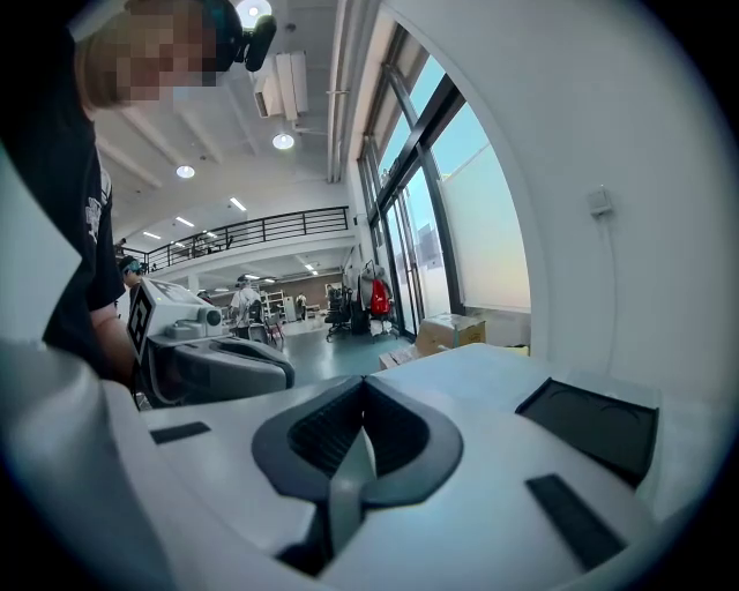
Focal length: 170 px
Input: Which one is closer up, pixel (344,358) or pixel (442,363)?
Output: pixel (442,363)
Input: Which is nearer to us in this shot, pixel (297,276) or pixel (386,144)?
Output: pixel (386,144)
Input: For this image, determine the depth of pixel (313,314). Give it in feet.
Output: 17.7
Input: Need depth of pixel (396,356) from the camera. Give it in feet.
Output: 4.7
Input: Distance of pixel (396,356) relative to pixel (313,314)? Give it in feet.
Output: 14.5
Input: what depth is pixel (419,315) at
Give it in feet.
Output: 8.5
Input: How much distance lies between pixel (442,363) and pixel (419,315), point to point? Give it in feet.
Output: 6.7
